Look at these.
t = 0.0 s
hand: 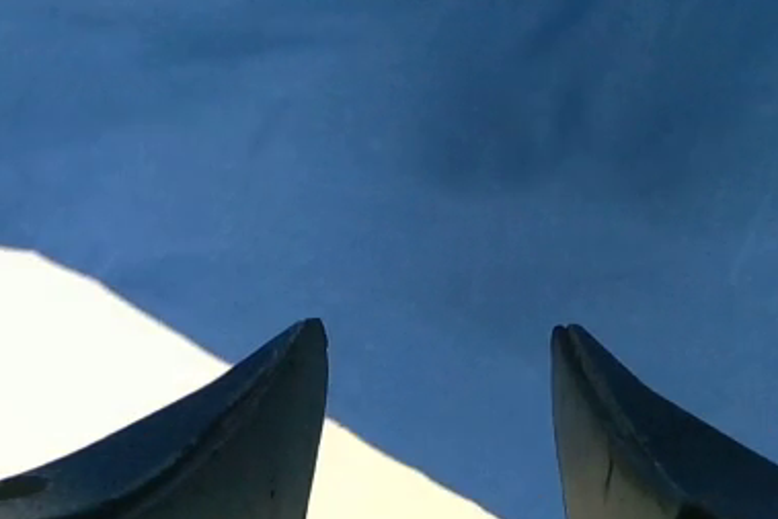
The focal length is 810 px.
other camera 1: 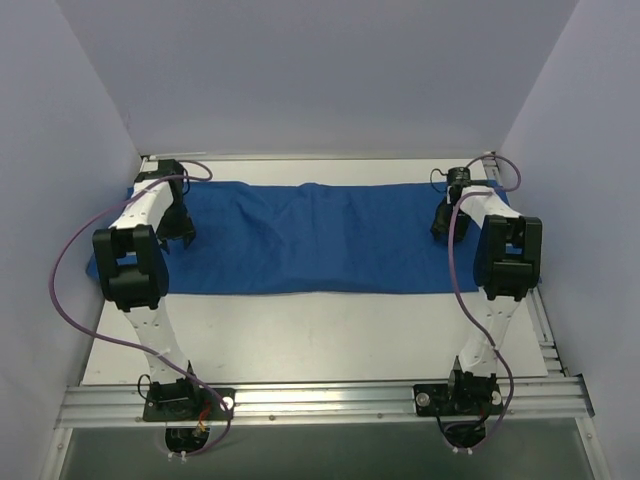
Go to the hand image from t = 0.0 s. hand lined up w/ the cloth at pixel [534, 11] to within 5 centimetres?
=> Yes.
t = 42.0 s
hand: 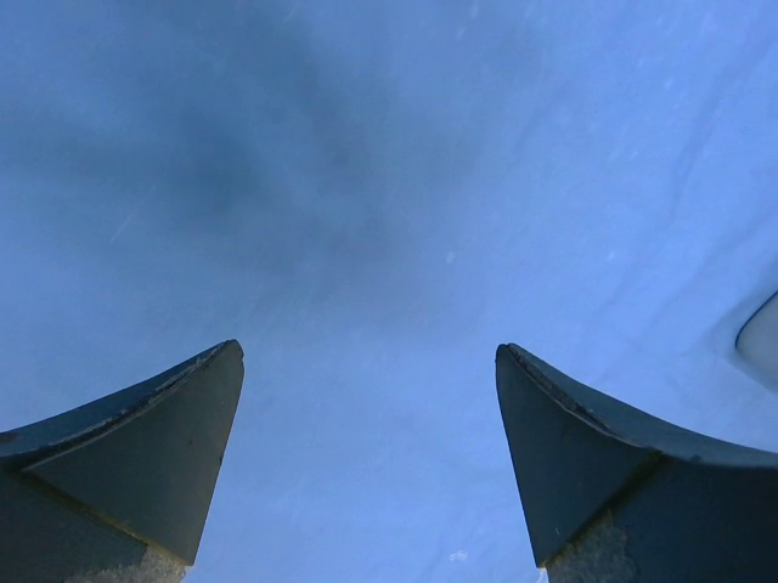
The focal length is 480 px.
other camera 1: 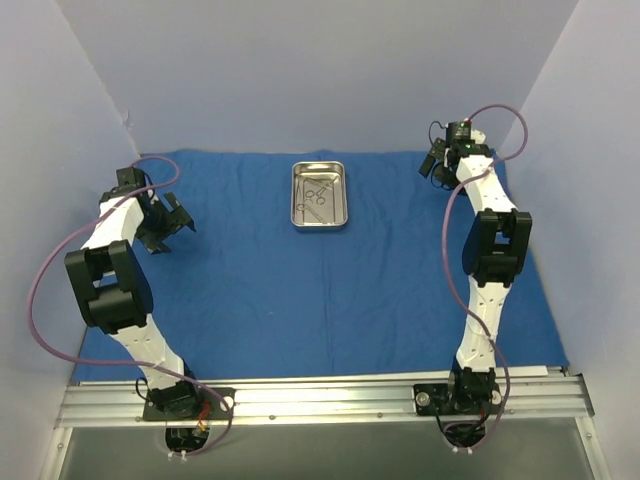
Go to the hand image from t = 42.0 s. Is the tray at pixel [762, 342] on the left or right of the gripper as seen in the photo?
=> Right.
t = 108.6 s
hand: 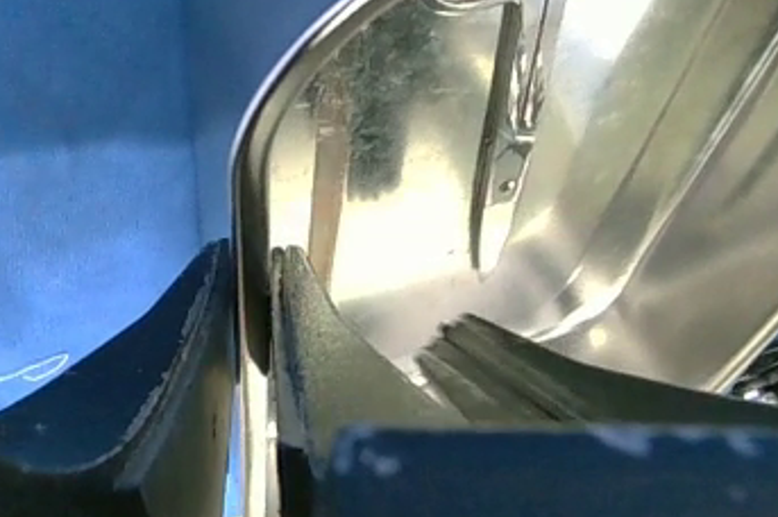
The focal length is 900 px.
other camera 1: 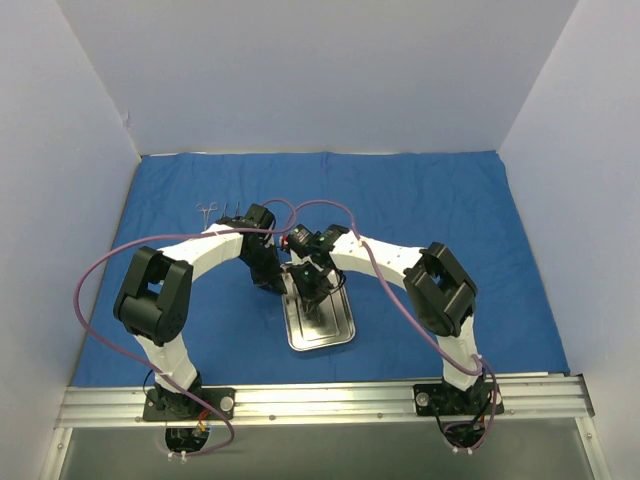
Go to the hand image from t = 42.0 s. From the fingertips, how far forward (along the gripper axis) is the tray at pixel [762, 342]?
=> 9.8 centimetres.
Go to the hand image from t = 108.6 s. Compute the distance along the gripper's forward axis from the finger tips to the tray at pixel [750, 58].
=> 6.5 centimetres.
